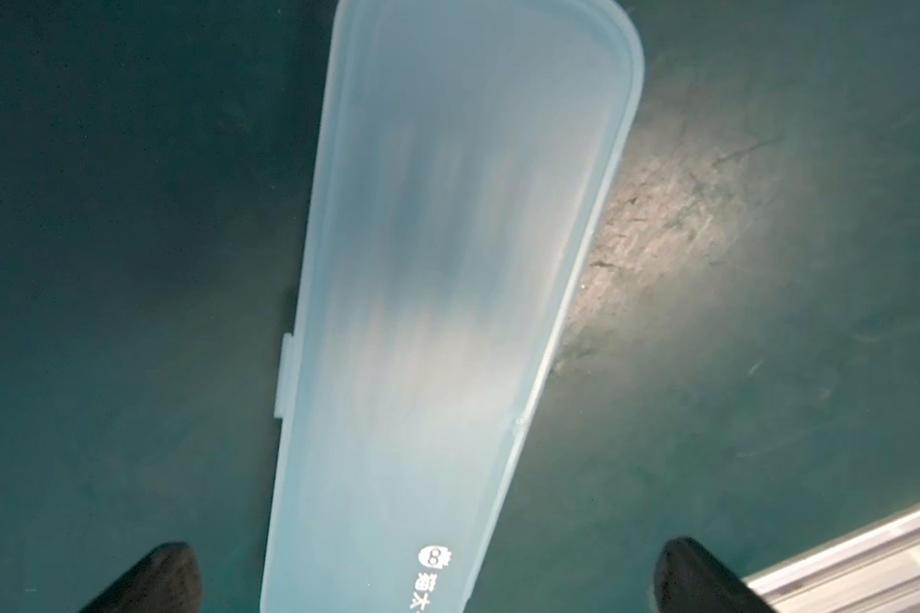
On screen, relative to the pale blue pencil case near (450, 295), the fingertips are lower.
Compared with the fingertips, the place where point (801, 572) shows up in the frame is lower.
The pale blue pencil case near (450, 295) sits 0.058 m from the gripper's fingertips.
